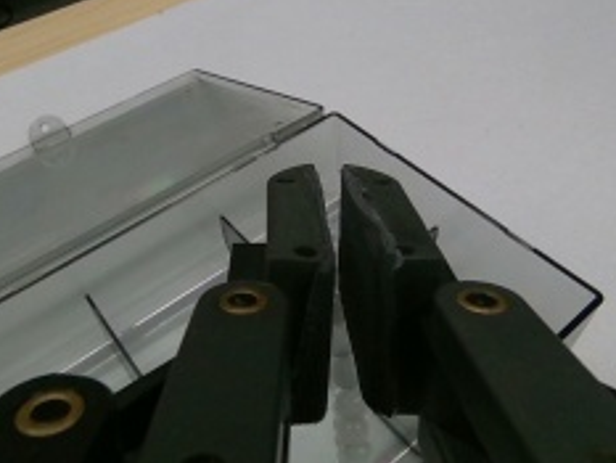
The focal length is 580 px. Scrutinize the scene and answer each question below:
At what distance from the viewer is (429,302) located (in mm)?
79

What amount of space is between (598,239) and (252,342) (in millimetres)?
220

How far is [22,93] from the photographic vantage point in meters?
0.330

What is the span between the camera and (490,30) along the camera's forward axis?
355mm

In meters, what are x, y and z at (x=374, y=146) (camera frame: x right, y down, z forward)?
(0.026, -0.033, 0.225)

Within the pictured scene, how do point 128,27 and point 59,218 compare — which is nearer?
point 59,218

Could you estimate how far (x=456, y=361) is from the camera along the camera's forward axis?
69 mm

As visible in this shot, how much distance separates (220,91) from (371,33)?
10.9cm

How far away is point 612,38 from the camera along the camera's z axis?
345 millimetres

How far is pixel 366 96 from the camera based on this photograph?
316 millimetres

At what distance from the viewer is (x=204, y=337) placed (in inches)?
2.67

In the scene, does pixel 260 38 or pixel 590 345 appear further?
pixel 260 38

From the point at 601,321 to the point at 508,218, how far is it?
2.24 inches

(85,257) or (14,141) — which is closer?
(85,257)

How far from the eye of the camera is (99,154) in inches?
11.40

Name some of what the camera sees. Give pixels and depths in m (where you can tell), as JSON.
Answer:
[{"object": "box", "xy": [469, 239], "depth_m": 0.209}, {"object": "thin clear wall", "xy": [112, 332]}, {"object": "lid", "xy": [85, 189], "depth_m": 0.273}]

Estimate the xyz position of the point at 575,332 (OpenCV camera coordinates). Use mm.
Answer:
(77, 29, 170)

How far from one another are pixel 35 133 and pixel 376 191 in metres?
0.251
